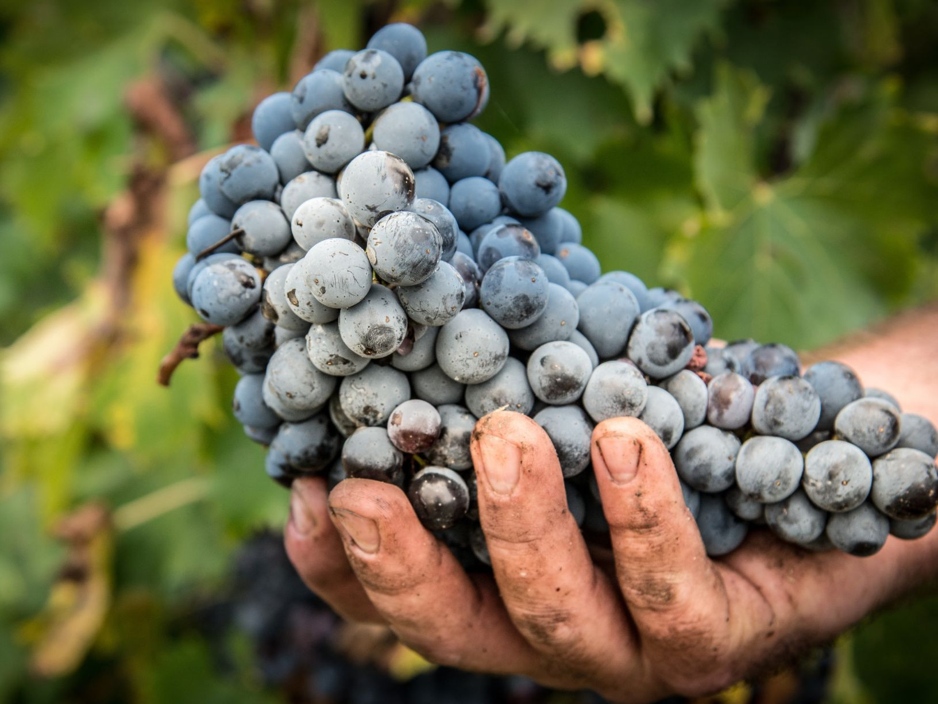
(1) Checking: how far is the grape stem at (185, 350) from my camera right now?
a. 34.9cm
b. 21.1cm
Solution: b.
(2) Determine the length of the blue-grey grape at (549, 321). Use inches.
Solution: 0.6in
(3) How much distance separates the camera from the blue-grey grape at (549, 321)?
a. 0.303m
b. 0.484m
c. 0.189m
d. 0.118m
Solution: c.
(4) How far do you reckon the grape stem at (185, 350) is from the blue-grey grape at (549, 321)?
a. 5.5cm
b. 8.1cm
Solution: b.
